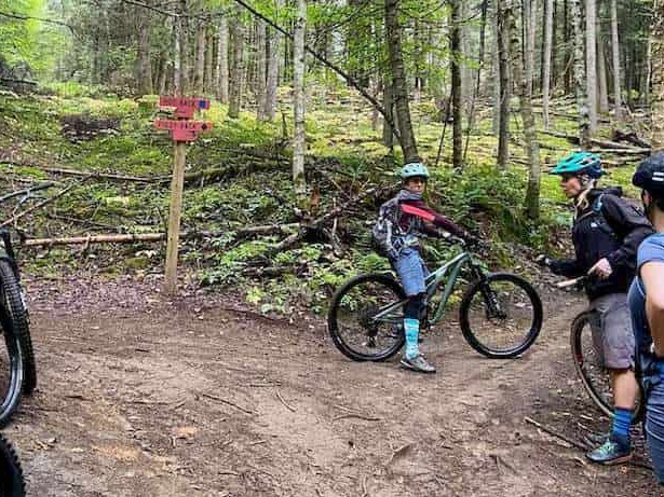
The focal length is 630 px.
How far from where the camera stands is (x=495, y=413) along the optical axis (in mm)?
5701

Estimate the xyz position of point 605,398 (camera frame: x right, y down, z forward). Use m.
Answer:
(2.38, 1.30, 5.96)

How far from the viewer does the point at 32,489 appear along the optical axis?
3348 mm

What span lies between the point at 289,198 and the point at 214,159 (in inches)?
156

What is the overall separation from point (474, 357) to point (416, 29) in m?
7.66

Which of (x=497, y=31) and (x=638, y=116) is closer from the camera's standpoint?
(x=497, y=31)

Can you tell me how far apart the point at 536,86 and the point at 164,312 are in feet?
104

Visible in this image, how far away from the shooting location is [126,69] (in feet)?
94.7

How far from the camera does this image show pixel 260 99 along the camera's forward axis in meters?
21.7

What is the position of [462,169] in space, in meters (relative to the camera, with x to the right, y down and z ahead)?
(2.81, -1.75, 14.03)

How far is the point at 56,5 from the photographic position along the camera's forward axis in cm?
4381

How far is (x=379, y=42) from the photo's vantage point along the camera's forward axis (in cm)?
1227

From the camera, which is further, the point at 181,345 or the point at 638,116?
the point at 638,116

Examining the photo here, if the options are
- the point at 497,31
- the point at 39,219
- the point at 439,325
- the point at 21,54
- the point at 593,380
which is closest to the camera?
the point at 593,380

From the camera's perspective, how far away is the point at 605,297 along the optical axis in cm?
520

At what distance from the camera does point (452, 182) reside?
41.7 ft

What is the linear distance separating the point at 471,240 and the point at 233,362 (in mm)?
2735

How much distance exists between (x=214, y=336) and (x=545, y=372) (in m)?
3.52

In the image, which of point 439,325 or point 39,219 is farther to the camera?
point 39,219

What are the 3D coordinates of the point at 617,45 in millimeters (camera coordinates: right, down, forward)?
(11251, -8144, 25972)

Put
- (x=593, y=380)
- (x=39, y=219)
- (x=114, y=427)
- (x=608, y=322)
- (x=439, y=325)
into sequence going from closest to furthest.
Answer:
(x=114, y=427) → (x=608, y=322) → (x=593, y=380) → (x=439, y=325) → (x=39, y=219)

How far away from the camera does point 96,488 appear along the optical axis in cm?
352

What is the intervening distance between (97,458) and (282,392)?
2.02m
